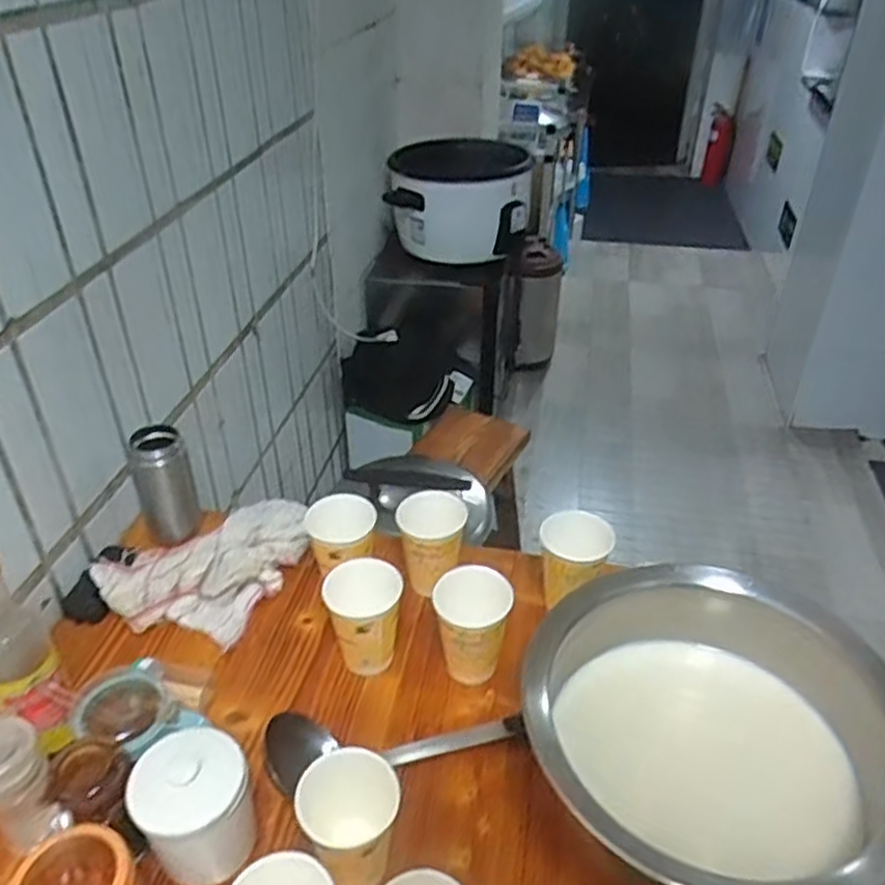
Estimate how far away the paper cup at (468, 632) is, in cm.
77.7
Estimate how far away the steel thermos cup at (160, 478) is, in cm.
93.7
